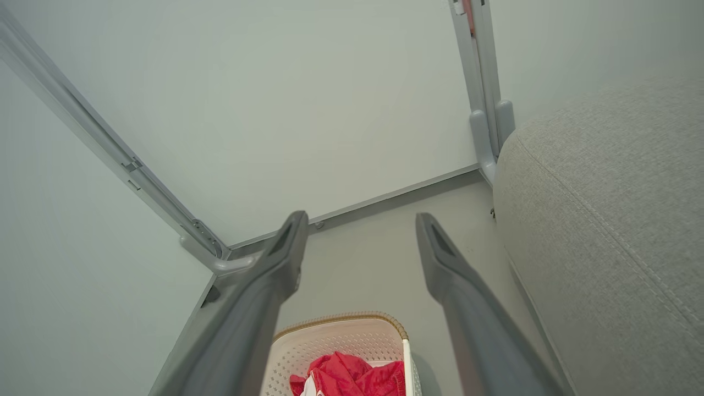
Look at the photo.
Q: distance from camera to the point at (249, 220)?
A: 0.937 metres
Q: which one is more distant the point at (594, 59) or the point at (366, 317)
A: The point at (594, 59)
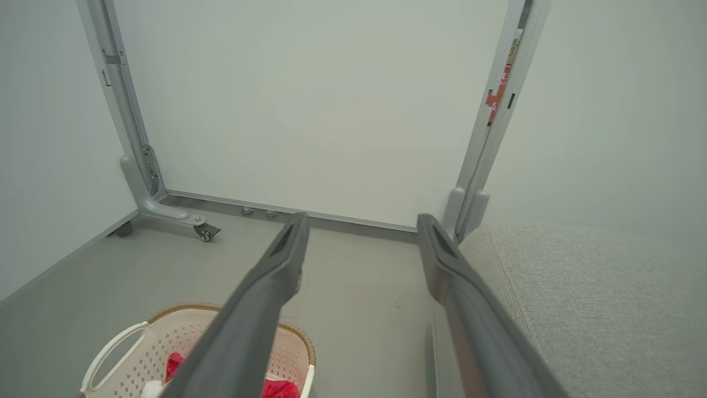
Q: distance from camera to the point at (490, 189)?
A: 0.746 metres
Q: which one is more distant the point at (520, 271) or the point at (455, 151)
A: The point at (455, 151)
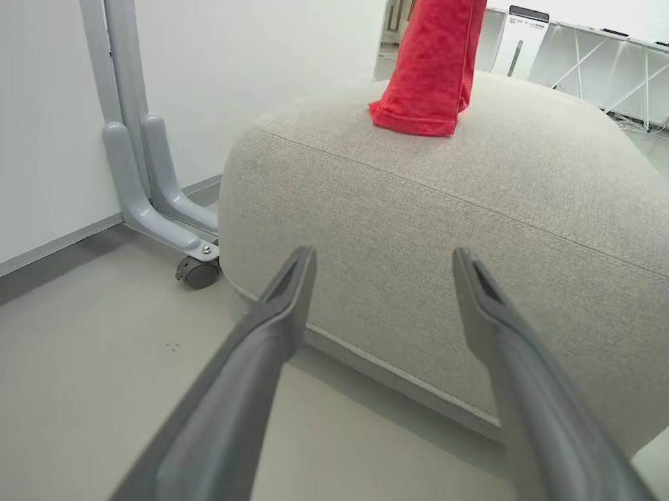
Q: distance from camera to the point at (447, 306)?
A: 0.308 metres
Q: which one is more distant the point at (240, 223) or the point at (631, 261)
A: The point at (240, 223)
